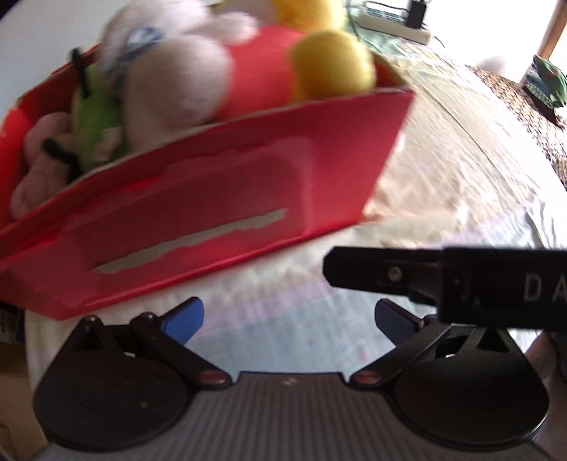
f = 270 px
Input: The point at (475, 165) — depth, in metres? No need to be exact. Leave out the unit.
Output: 0.25
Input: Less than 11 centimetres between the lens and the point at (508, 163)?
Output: no
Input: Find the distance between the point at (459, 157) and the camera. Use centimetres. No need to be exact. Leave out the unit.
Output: 25
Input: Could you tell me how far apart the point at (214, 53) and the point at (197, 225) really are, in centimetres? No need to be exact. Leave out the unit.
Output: 8
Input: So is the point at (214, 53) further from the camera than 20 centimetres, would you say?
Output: no
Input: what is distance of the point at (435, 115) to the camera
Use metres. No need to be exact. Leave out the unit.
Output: 0.28
